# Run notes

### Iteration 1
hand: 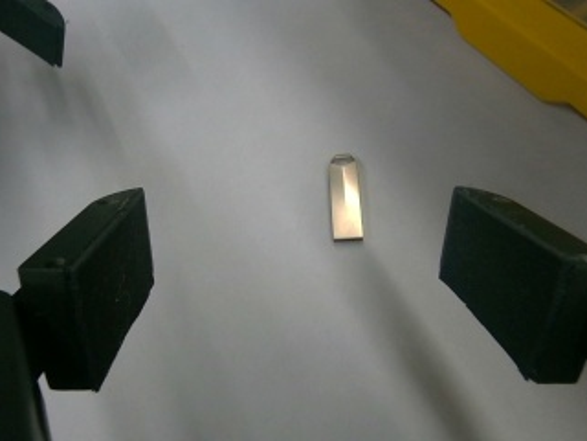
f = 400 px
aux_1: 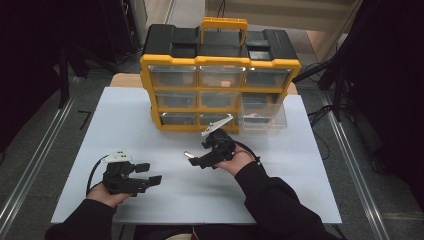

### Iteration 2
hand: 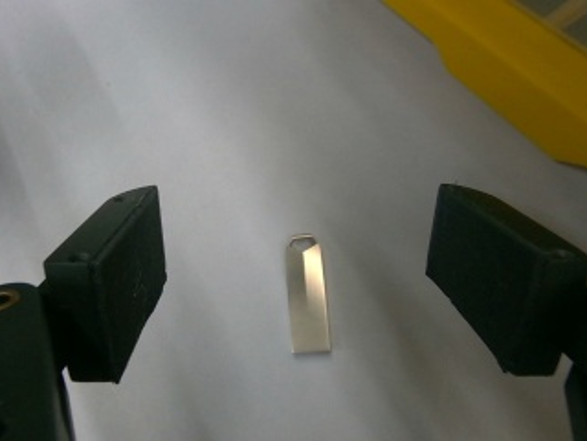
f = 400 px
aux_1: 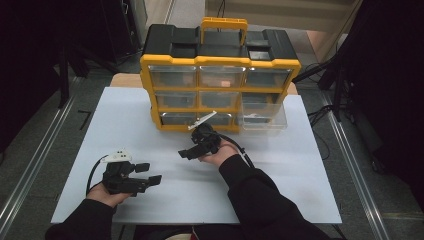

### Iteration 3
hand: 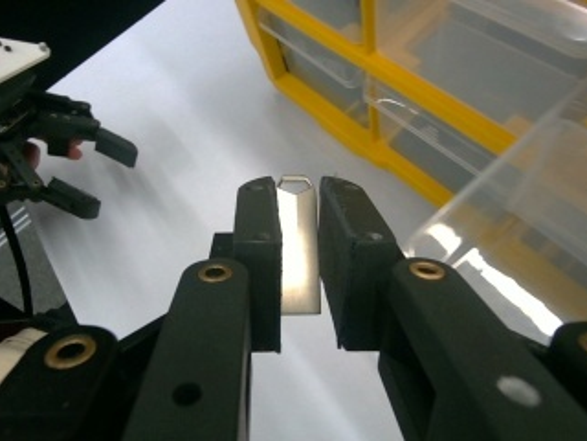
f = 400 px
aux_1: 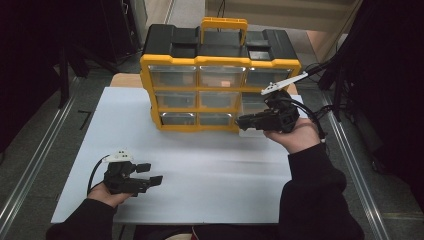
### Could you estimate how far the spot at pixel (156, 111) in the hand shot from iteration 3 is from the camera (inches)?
about 17.6 in

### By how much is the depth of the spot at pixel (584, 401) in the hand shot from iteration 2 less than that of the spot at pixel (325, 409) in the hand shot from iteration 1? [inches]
3.1 in

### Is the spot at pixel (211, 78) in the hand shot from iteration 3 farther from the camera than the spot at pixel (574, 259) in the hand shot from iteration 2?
yes

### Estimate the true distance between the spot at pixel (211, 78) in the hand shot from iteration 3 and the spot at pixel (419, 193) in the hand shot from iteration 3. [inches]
about 10.4 in

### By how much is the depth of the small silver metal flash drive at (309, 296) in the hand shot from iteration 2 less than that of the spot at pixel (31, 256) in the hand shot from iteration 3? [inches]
44.8 in

